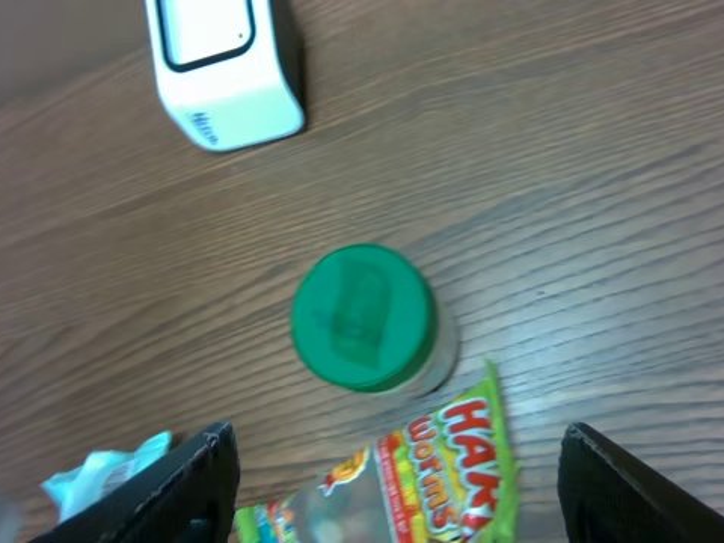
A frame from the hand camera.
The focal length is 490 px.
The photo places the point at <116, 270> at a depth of 15.3 in.
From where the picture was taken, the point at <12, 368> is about 15.5 in away.
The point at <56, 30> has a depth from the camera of 17.5 in.
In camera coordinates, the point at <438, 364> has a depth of 9.5 in.
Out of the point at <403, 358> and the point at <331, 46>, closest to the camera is the point at <403, 358>.
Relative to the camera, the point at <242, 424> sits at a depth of 12.3 in.
